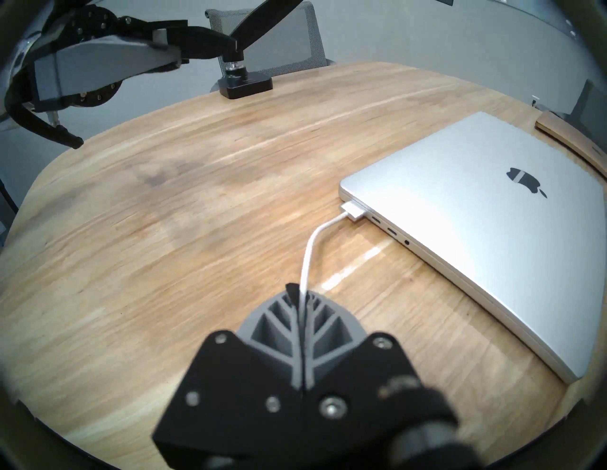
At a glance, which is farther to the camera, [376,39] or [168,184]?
[376,39]

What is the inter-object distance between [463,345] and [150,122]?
518 mm

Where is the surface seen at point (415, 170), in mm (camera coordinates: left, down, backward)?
(-103, -54, -198)

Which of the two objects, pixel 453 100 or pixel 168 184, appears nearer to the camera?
pixel 168 184

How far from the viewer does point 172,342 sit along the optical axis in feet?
0.405

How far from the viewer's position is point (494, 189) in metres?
0.177

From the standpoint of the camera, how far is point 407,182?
0.187 meters

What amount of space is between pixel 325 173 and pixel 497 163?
17.7 cm

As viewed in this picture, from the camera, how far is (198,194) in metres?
0.217

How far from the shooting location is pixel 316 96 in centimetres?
40.0

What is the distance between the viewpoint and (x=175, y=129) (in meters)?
0.337

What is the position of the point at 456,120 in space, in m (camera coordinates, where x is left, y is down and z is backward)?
(-0.240, -0.169, -0.319)

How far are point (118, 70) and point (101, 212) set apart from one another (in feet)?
0.593

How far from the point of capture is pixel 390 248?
0.531 feet

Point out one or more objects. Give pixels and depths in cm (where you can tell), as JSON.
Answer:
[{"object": "white charging cable", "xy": [310, 250]}, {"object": "silver MacBook", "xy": [475, 210], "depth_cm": 16.1}]

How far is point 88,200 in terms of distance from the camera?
0.228 meters

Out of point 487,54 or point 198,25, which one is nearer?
point 198,25

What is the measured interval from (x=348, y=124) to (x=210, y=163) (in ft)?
0.618
